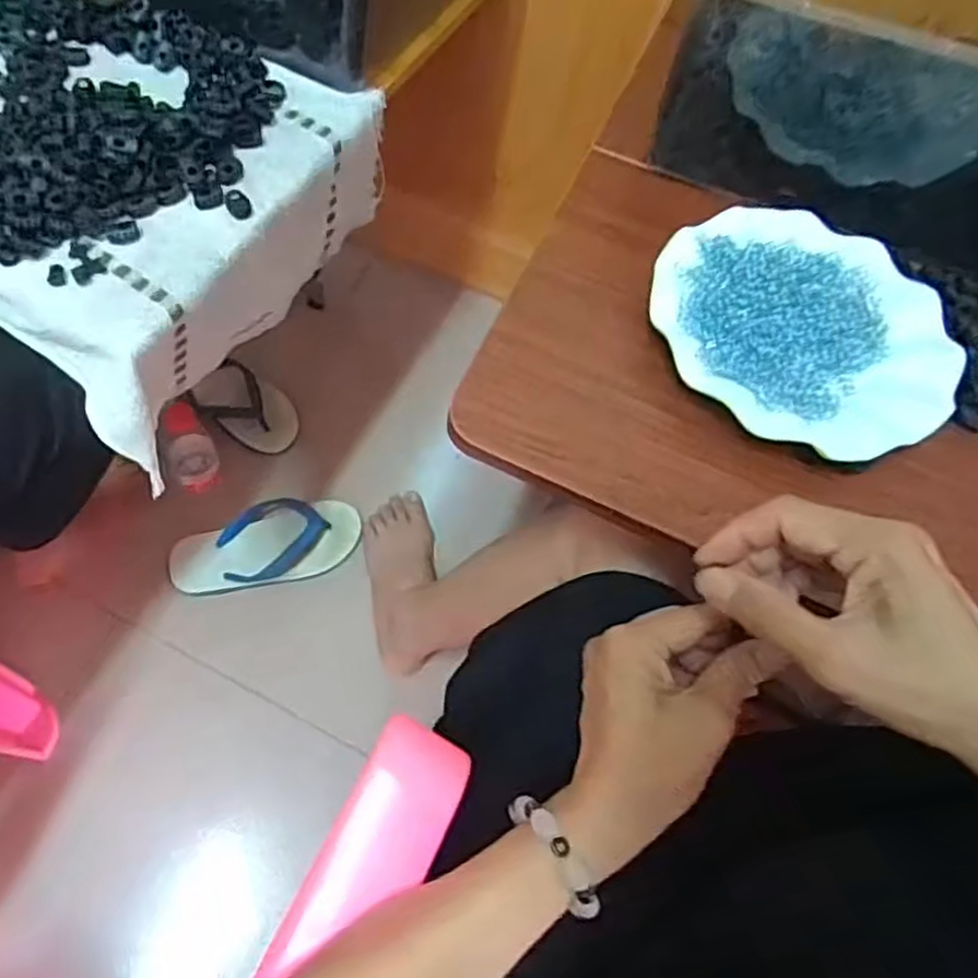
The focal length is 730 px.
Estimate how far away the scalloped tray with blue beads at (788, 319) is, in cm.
46.2
